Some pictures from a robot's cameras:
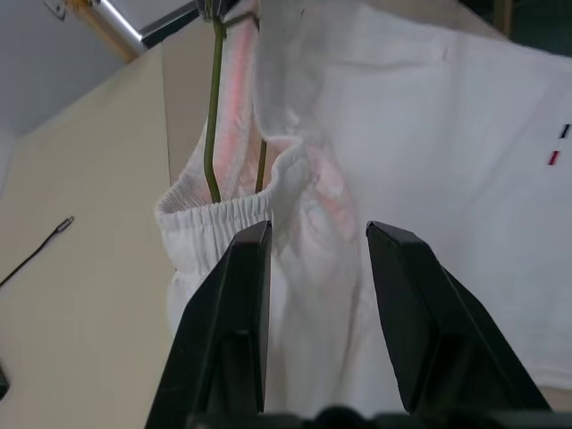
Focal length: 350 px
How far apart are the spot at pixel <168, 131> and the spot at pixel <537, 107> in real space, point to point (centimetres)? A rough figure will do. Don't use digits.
Forty-two centimetres
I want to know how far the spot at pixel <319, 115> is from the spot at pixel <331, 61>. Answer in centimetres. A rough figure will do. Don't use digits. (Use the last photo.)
Seven centimetres
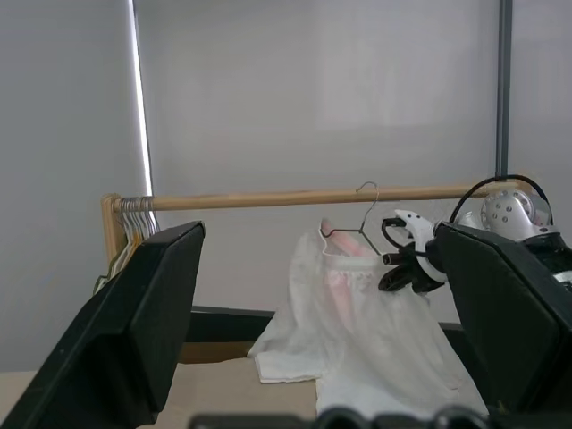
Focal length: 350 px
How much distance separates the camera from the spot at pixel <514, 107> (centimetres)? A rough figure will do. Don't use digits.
One hundred three centimetres
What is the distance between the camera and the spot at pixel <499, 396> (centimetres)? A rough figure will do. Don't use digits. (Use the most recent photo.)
Eight centimetres
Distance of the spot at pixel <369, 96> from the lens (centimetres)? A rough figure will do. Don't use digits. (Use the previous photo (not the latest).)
Thirty-three centimetres
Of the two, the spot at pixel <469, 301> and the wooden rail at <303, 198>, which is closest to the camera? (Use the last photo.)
The spot at pixel <469, 301>
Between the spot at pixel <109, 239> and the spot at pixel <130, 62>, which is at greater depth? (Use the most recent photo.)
The spot at pixel <130, 62>
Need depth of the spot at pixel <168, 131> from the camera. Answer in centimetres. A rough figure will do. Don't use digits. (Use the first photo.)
Fifty centimetres
